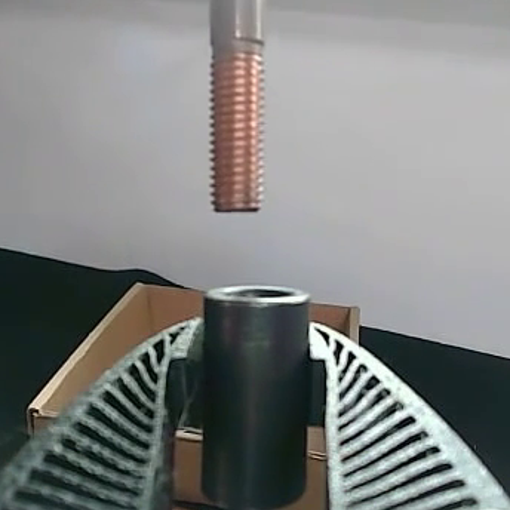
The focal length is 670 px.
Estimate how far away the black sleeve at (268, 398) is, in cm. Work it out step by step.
Physical size ≈ 2.1 cm
Endpoints: (199, 398), (310, 398)
Apparent size = 310 - 199 = 111 px
Depth = focal length · physical size / apparent size = 670 · 2.1 / 111 = 12.7 cm
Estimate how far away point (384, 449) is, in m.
0.098
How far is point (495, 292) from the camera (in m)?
0.476
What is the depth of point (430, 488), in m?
0.088
